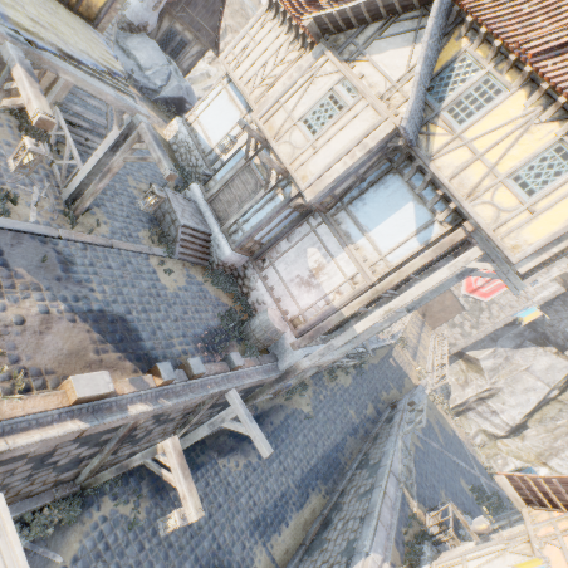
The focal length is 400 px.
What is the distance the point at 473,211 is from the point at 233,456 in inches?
404

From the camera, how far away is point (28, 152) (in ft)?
18.9

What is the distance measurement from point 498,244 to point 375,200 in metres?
3.51

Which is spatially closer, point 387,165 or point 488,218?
point 488,218

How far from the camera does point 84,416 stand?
656 cm

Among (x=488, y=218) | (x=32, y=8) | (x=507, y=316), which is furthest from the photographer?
(x=507, y=316)

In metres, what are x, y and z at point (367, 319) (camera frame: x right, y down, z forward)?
(2.34, 1.01, 11.82)

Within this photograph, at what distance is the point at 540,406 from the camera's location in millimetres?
40085

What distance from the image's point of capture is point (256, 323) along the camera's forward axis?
477 inches

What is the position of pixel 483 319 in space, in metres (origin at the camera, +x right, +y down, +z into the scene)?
(19.90, 3.56, 42.73)

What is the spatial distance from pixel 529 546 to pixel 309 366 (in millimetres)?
6980

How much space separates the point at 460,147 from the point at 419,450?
44.5 feet

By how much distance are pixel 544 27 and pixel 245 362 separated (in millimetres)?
11482

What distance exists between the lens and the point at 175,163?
16.1m

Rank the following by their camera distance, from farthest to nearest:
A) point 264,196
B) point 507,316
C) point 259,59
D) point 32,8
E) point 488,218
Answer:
point 507,316, point 259,59, point 264,196, point 488,218, point 32,8

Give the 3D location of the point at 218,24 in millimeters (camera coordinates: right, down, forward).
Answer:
(-3802, -14713, 22314)

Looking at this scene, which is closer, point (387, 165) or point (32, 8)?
point (32, 8)

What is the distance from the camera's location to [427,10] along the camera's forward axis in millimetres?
11051

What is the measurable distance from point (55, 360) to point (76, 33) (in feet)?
22.1

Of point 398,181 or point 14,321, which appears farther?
point 398,181

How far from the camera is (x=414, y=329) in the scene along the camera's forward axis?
36093mm

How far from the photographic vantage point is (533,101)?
994cm

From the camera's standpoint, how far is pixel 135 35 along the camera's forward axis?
19.5 meters
